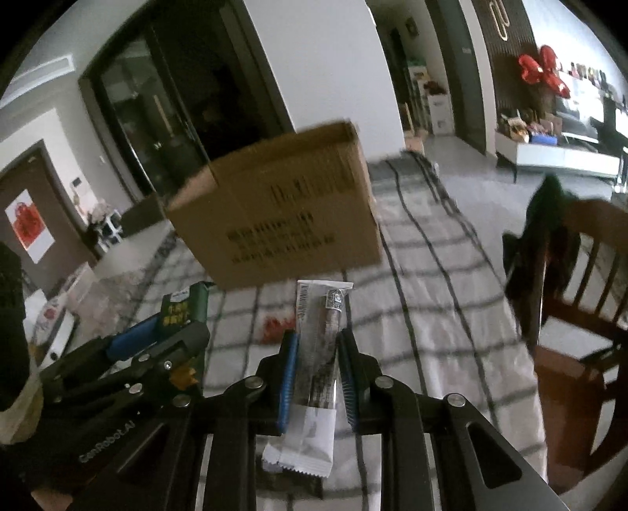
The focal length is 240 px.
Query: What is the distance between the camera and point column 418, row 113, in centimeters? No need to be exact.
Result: 286 centimeters
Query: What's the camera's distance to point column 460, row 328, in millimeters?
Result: 195 millimeters
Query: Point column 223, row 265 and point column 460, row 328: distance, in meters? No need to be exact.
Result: 0.28 meters
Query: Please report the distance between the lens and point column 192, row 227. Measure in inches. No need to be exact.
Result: 10 inches
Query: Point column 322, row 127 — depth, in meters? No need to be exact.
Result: 0.30 meters
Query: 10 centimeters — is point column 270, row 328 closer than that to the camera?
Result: Nope
